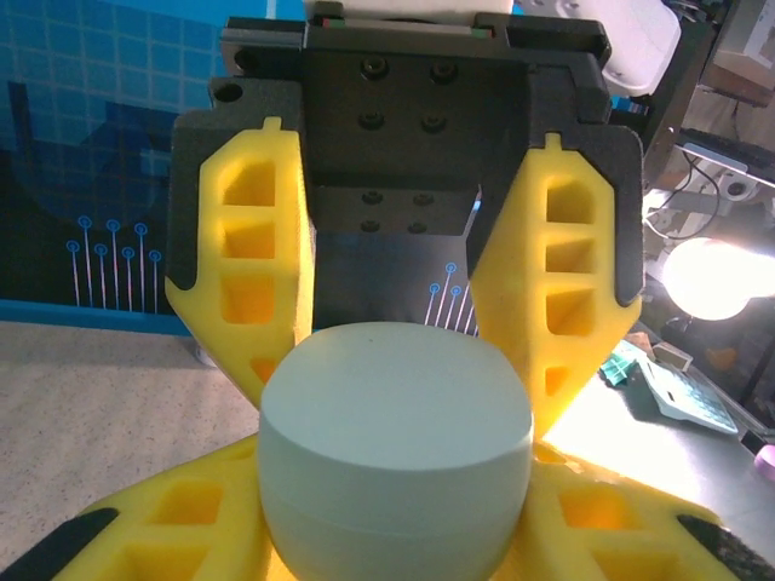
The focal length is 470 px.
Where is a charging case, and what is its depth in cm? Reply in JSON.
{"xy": [394, 449], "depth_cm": 5.8}
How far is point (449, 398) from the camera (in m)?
0.07
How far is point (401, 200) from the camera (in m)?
0.15
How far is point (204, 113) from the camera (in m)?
0.10
